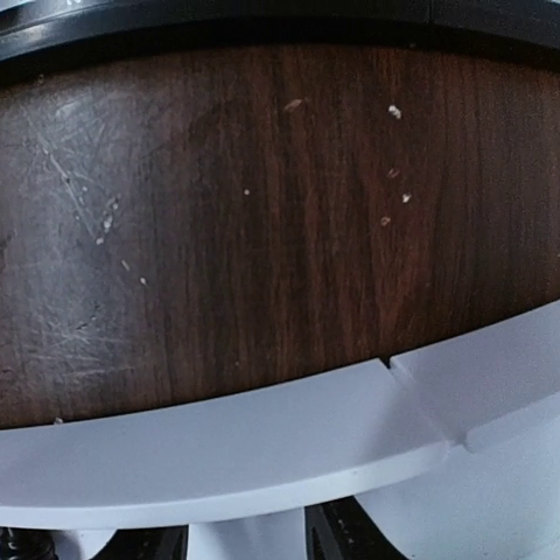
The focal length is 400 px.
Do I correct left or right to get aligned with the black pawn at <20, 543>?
Left
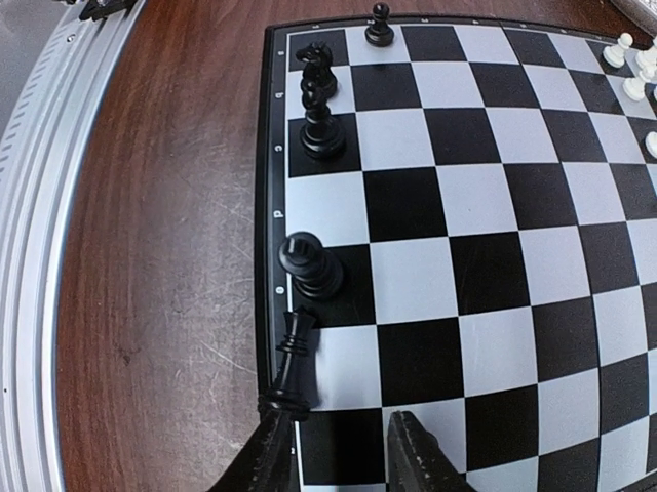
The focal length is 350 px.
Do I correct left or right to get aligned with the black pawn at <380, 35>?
Right
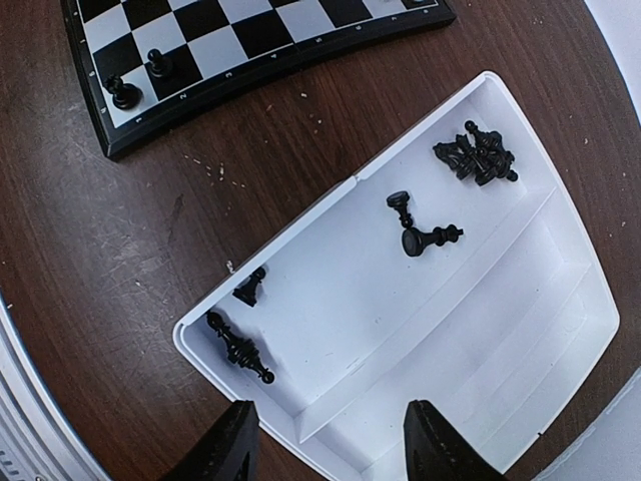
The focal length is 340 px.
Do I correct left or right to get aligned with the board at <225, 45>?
Left
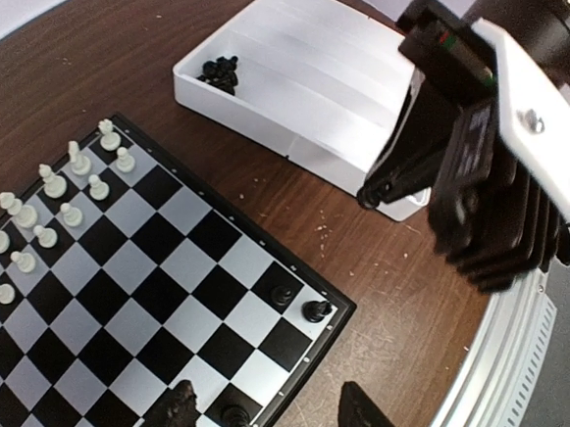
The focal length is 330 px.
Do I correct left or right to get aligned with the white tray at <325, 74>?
Right
